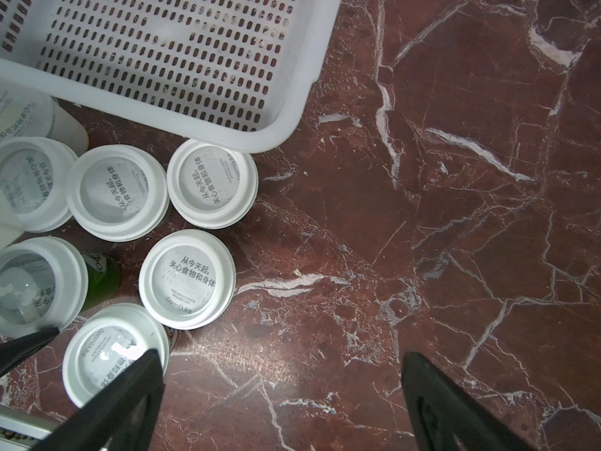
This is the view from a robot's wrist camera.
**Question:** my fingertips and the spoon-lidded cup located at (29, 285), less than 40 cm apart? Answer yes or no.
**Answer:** yes

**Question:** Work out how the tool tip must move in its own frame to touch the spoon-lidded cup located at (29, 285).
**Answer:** left 19.7 cm, down 4.2 cm, forward 9.1 cm

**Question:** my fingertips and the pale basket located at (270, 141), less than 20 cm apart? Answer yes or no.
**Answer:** yes

